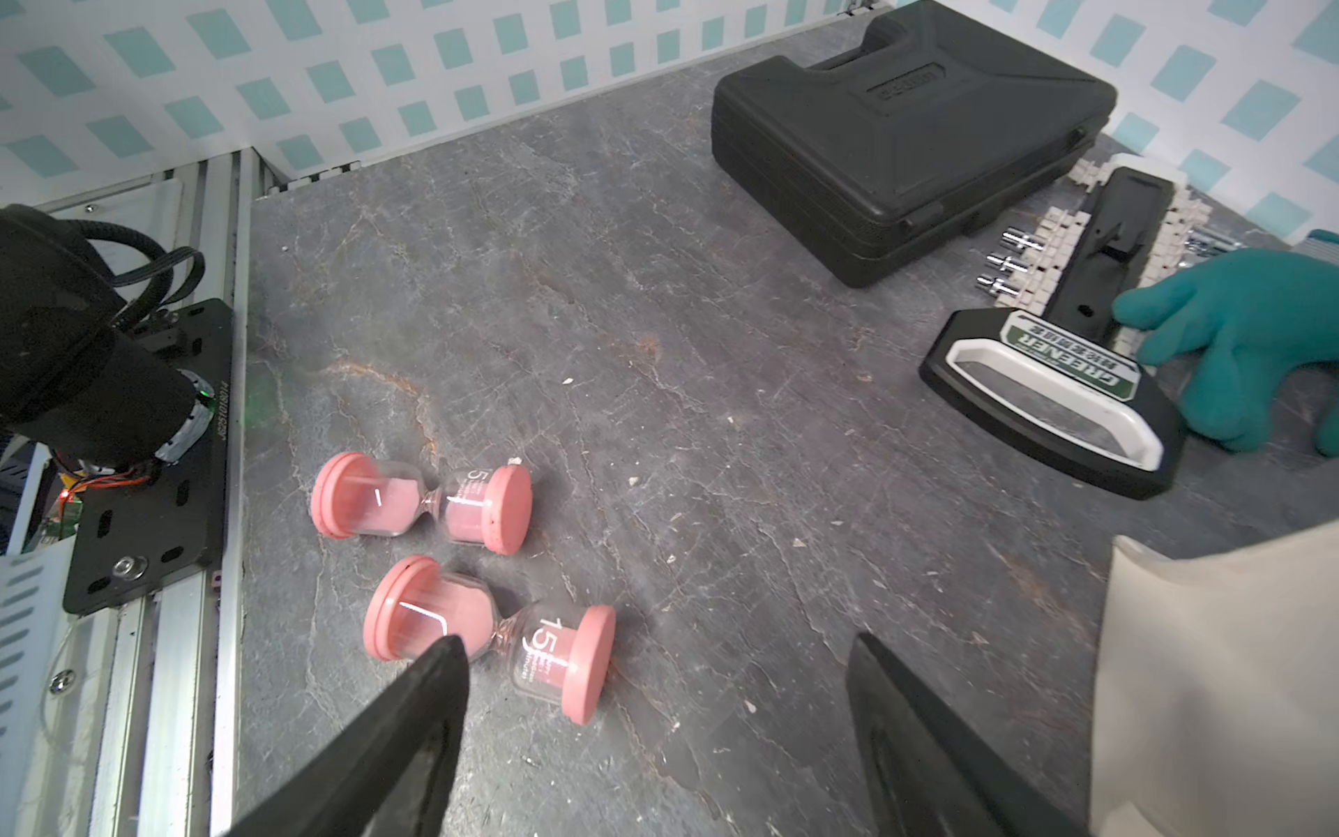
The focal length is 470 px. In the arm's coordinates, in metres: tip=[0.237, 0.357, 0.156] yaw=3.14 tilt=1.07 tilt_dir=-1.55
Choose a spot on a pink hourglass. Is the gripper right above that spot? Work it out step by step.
Pink hourglass: pixel (555, 640)
Where the gripper would land: (671, 717)
Error right in the image ≈ -0.047 m
Error up in the image ≈ 0.023 m
Image right, in the arm's axes = (cos(yaw), sin(yaw)) = (cos(3.14), sin(3.14)) = (-1.000, 0.002)
Image up, in the arm's axes = (-sin(yaw), cos(yaw)) = (-0.002, -1.000)
Move = error right · image right + error up · image up = -0.047 · (-1.000, 0.002) + 0.023 · (-0.002, -1.000) = (0.047, -0.023) m
Target = tip + move = (0.237, 0.357) + (0.047, -0.023) = (0.284, 0.334) m
Distance to move = √(0.047² + (-0.023)²) = 0.052 m
Lined up (within 0.02 m)? 0.052 ≥ 0.02, so no
